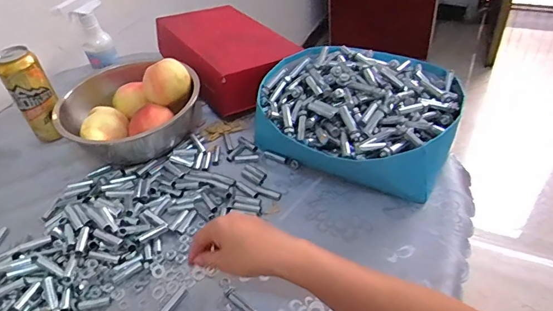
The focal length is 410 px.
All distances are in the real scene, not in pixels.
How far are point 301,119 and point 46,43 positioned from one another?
27.10 inches

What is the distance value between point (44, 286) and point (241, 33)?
1.678 ft

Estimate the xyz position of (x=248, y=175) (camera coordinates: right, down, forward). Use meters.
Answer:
(-0.043, 0.030, 0.637)

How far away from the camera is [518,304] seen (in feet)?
3.983

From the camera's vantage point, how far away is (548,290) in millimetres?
1236

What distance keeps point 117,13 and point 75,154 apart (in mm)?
507

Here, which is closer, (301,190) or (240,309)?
(240,309)

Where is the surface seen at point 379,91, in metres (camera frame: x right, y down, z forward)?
(0.145, -0.091, 0.586)

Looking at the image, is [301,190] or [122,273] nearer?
[122,273]

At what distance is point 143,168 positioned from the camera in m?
0.655

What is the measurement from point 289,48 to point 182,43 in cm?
20.7

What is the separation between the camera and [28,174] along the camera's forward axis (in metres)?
0.702

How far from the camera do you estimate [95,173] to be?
0.660 meters

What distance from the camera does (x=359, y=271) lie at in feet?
1.342

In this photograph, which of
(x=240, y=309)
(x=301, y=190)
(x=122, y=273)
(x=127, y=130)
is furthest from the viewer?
(x=127, y=130)

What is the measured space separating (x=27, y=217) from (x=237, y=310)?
36.1cm

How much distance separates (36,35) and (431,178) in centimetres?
89.0

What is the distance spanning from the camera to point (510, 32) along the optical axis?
91.13 inches

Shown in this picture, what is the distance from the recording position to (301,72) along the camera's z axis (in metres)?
0.661

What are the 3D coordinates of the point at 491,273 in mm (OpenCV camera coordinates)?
(649, 356, 1280)

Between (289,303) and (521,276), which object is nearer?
(289,303)

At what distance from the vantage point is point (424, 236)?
1.763ft

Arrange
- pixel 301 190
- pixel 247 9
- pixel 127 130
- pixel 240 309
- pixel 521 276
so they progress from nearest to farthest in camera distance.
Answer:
pixel 240 309 < pixel 301 190 < pixel 127 130 < pixel 521 276 < pixel 247 9
